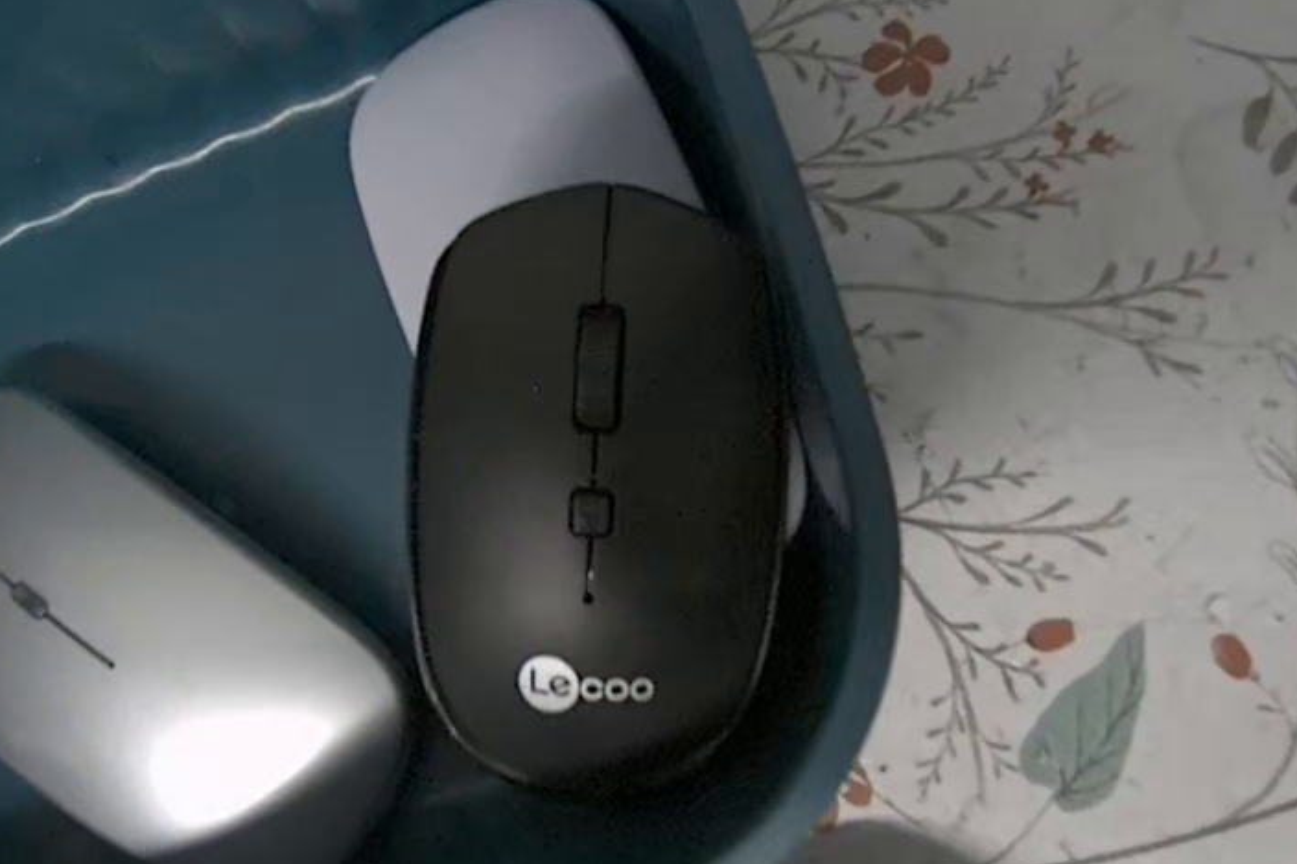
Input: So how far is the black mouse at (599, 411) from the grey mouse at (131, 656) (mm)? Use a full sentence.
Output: A straight line from the black mouse at (599, 411) to the grey mouse at (131, 656) would be 102 mm long.
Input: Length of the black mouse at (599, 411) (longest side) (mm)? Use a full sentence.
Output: A ruler laid along the black mouse at (599, 411) would read about 87 mm.
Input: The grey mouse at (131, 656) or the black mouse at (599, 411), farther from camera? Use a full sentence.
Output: Between the grey mouse at (131, 656) and the black mouse at (599, 411), the one lying at greater depth is the grey mouse.
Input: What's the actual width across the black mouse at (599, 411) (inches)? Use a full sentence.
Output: The width across the black mouse at (599, 411) works out to 2.2 in.
